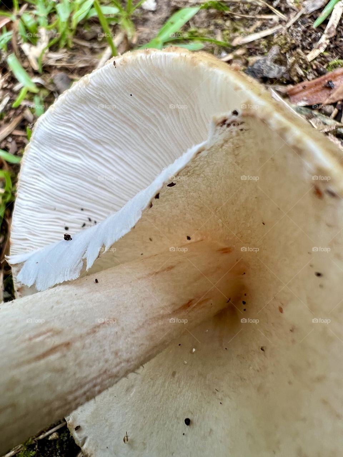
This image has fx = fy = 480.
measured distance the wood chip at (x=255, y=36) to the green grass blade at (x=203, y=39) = 0.03 meters
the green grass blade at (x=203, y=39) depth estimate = 0.23 meters
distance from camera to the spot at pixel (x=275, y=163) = 0.13 meters
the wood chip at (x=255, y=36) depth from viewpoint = 0.23 meters
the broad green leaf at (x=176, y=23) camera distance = 0.23 meters
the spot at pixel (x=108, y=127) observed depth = 0.16 meters
